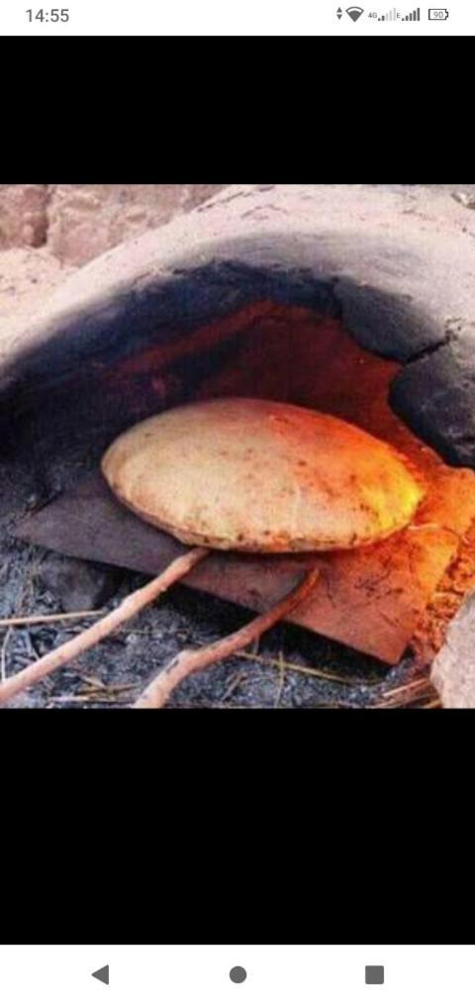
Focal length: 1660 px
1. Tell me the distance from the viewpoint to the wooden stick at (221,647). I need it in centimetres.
~134.4 centimetres
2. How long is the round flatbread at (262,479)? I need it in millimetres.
~262 millimetres
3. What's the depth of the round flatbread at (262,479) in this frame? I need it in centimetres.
~133.5 centimetres
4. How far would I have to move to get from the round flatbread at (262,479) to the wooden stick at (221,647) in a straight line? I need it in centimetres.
~14.0 centimetres
